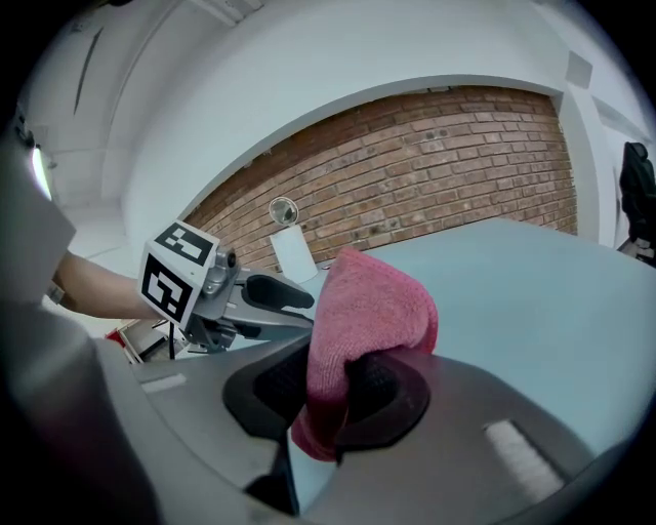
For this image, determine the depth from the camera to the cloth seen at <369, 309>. approx. 8.5 centimeters
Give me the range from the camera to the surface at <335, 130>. approx. 60.4 centimeters
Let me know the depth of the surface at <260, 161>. approx. 73.7 centimeters
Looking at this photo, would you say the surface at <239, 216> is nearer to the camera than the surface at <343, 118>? nope
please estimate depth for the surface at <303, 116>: approx. 50.8 centimeters
